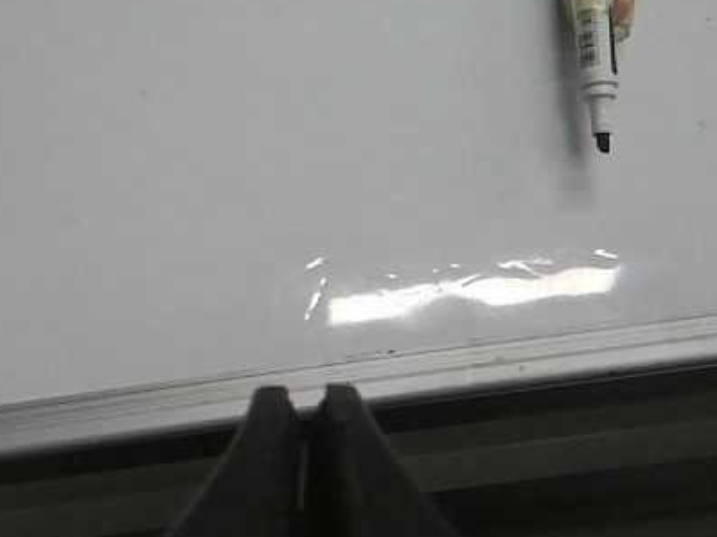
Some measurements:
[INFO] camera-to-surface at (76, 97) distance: 351 millimetres.
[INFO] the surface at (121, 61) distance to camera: 354 millimetres.
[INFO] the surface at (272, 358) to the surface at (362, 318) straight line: 38 millimetres.
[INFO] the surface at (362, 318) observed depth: 352 millimetres.
